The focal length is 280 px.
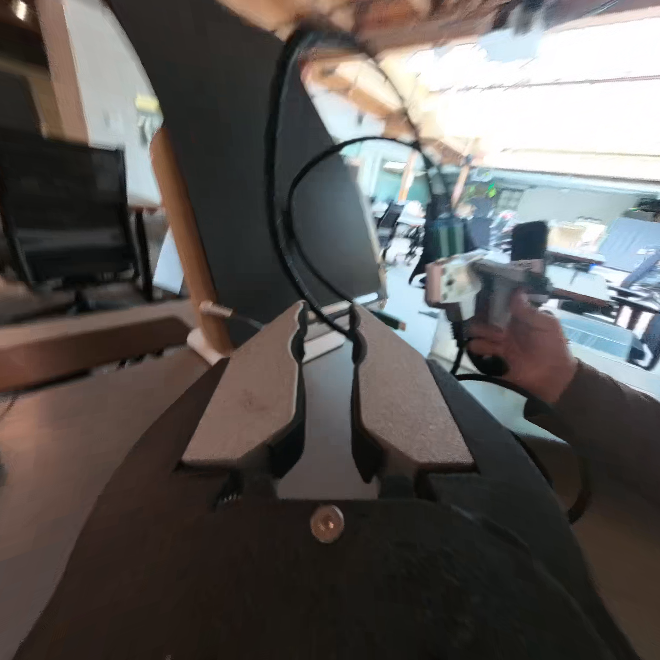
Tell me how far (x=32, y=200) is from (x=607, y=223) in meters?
7.345

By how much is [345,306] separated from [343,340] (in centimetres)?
13.6

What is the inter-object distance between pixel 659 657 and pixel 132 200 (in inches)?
100.55

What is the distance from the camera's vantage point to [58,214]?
1239 millimetres

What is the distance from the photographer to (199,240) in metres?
0.245

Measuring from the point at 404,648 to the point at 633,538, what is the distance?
375 millimetres

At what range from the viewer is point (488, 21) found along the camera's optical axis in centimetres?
275.3

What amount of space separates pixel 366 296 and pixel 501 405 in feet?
0.842

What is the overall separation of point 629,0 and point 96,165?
4719 millimetres

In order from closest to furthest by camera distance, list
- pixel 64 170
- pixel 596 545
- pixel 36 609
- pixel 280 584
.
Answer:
pixel 280 584, pixel 36 609, pixel 596 545, pixel 64 170

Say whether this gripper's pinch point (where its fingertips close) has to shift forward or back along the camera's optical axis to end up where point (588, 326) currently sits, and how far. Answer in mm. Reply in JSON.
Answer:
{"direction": "forward", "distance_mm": 374}

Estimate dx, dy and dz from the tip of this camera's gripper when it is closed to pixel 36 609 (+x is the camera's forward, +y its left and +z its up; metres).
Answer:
(0.007, 0.169, -0.176)

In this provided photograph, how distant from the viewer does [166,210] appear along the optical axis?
238 mm

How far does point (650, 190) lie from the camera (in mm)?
4682

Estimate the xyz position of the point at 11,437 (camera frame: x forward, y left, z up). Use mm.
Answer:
(248, 285, -96)

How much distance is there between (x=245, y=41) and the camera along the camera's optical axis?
38.8 centimetres

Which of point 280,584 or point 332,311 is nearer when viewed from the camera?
point 280,584

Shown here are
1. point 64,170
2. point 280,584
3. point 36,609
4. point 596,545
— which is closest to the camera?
point 280,584

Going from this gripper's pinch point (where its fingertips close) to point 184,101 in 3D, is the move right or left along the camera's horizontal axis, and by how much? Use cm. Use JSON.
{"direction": "left", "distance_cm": 13.7}

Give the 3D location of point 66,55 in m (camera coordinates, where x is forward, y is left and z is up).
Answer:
(4.400, 4.181, 4.367)

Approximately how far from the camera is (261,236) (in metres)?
0.292

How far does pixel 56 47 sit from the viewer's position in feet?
14.765

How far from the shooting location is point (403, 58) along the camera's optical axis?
4679mm

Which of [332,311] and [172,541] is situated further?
[332,311]

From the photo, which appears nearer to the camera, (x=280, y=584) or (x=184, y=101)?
(x=280, y=584)

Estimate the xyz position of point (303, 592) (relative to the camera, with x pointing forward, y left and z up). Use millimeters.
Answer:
(42, 4, -40)

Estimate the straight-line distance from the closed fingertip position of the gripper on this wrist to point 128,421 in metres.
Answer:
0.266
